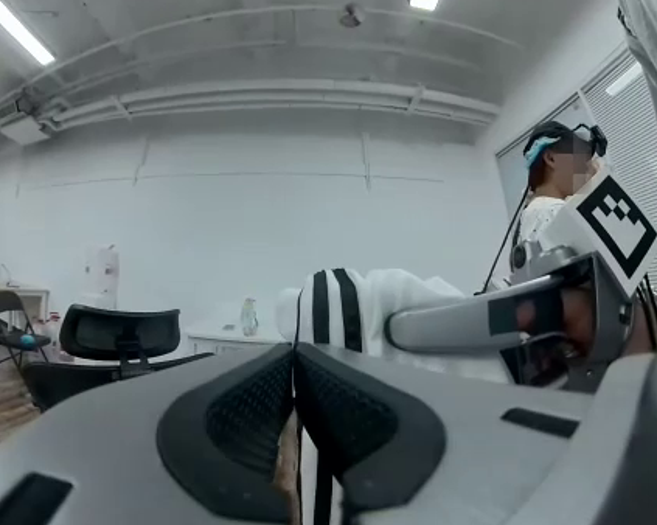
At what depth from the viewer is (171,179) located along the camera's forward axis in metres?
1.97

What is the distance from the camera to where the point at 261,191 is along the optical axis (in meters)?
2.08

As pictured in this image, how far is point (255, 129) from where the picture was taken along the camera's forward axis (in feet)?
6.99

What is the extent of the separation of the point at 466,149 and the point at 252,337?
292.8 cm

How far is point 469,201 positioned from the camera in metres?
2.33

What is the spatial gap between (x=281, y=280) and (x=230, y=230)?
66.1 centimetres

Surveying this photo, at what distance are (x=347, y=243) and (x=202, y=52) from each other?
2.36m

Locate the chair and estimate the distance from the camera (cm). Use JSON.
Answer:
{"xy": [118, 337], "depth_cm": 44.5}

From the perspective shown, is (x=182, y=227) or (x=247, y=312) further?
(x=182, y=227)

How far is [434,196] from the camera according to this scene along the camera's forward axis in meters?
2.29

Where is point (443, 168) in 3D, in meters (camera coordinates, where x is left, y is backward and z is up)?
(-1.274, -2.338, 0.981)

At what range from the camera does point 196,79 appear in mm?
2077

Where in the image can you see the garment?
(317,522)

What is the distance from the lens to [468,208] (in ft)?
7.62

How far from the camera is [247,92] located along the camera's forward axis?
5.467ft

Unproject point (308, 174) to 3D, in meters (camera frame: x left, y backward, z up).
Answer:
(0.183, -2.147, 0.847)

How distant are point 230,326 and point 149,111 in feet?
7.38

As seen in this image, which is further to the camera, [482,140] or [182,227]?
[482,140]
